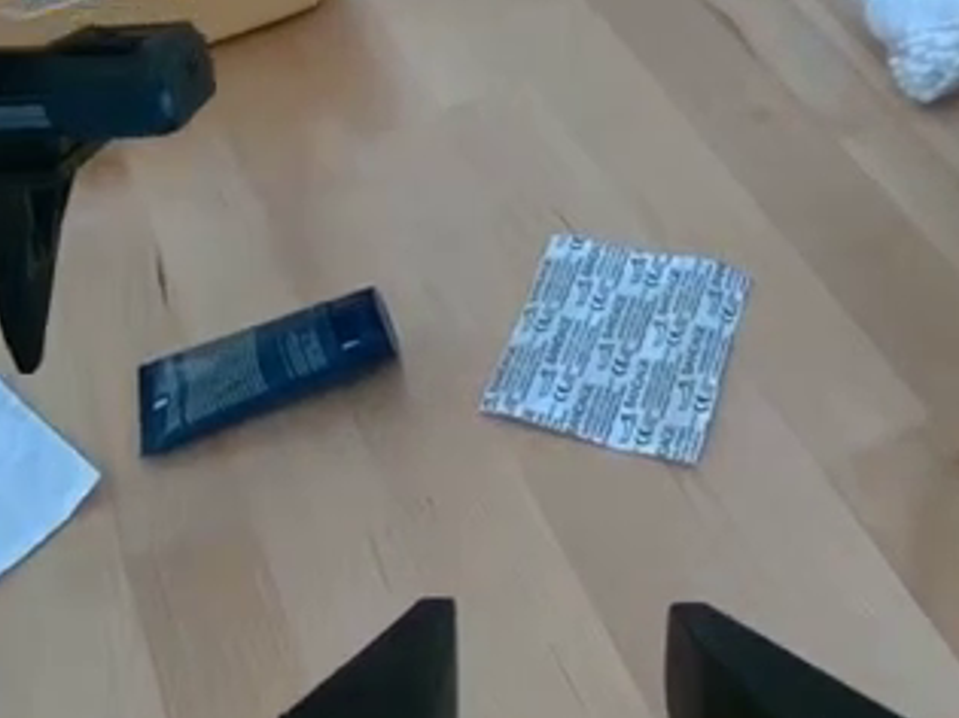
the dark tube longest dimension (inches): 4.0
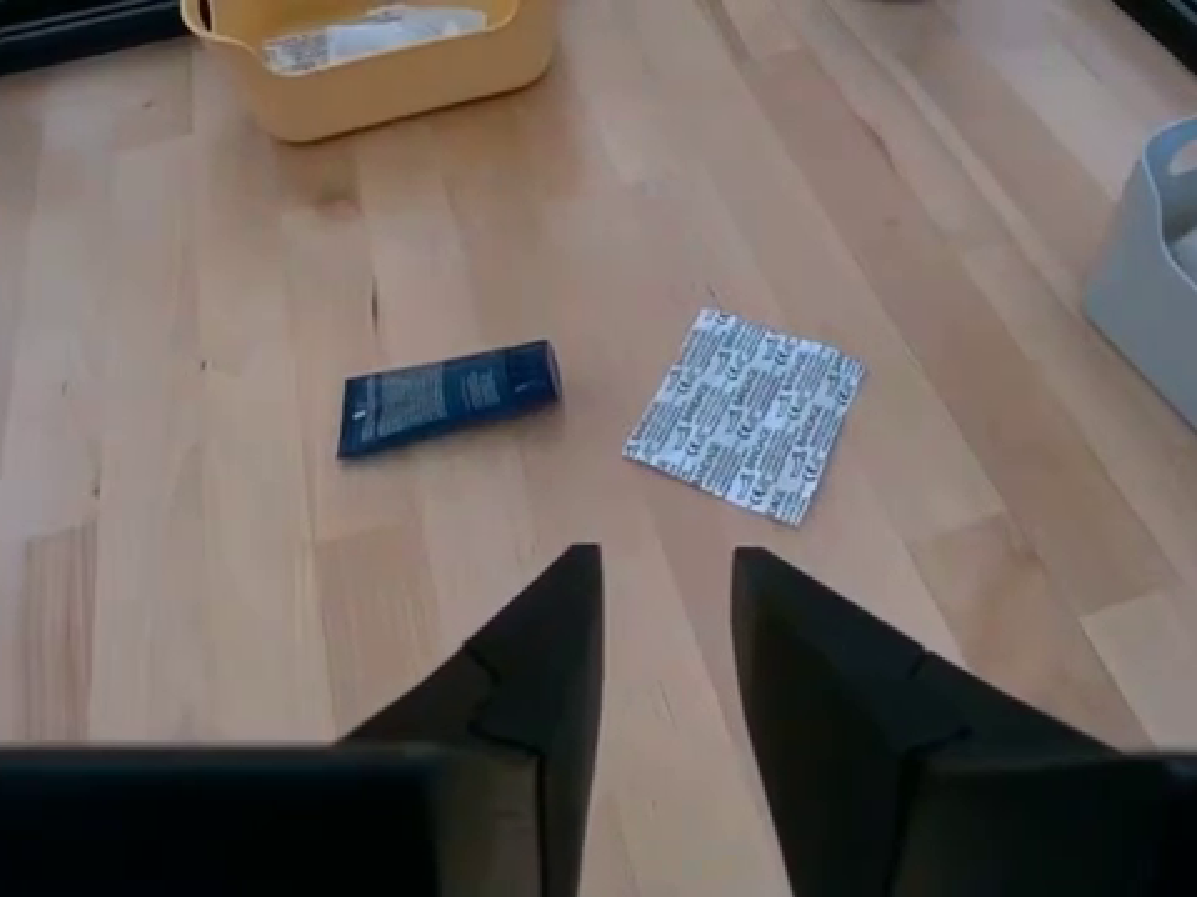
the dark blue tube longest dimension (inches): 4.1
